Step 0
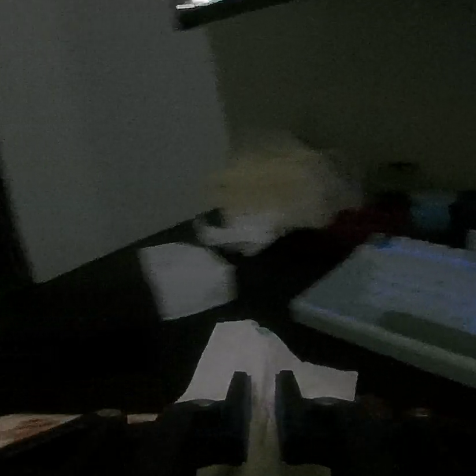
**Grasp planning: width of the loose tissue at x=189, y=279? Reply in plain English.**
About 7.9 cm, judging by the image.

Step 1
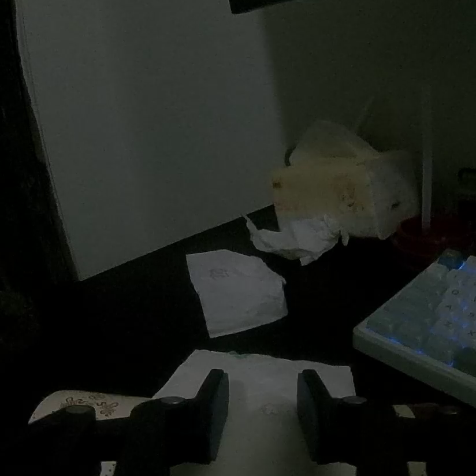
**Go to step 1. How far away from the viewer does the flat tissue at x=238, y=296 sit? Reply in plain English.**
Close to 35.0 cm.

